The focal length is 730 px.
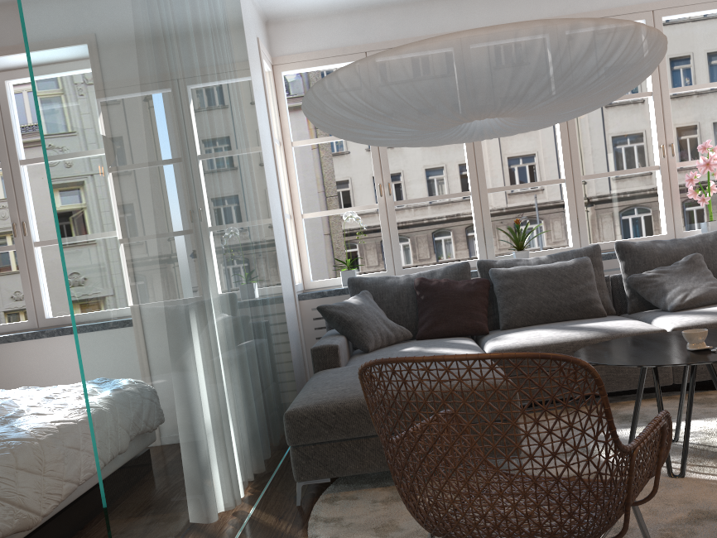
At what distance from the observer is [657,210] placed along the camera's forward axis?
168ft

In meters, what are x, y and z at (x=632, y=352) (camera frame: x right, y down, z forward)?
(1.08, 0.33, 2.84)

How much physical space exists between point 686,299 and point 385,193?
2.22 metres

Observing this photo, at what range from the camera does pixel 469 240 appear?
59532mm

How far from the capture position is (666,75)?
5308 millimetres

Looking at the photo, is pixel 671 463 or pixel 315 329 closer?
pixel 671 463

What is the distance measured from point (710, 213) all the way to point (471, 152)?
1.74 metres

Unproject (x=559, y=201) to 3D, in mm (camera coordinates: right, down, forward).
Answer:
(15485, -5185, 56533)

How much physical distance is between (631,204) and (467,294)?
51.2m

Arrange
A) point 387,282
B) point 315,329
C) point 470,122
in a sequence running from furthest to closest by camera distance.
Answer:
point 315,329
point 387,282
point 470,122

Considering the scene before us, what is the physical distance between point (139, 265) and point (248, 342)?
1.32 meters

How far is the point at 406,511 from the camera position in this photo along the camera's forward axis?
106 inches

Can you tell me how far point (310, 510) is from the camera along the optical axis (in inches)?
114

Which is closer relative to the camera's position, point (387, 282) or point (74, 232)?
point (74, 232)

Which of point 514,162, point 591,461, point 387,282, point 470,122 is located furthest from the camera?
point 514,162

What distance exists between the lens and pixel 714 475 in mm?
2615

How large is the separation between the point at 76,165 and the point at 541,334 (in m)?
2.90

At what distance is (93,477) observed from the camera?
3171 mm

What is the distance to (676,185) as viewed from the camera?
209 inches

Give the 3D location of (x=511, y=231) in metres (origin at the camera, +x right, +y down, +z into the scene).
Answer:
(1.07, -0.26, 5.11)

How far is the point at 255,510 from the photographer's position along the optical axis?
9.87 ft

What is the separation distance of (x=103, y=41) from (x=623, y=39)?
1.65m

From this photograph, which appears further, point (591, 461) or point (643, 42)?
point (643, 42)
